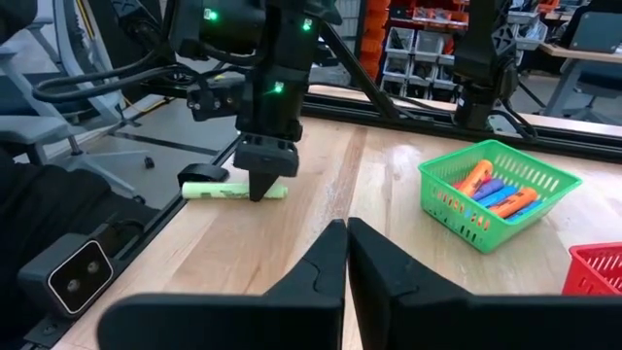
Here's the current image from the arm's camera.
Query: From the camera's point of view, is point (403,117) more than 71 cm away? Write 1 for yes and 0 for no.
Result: 0
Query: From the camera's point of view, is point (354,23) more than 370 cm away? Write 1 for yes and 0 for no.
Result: 0
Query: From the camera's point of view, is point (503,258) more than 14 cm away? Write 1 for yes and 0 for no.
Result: 1
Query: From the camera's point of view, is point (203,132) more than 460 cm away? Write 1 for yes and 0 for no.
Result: 0
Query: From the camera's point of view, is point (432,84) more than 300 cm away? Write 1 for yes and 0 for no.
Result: 0
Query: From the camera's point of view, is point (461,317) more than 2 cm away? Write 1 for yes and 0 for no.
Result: 1
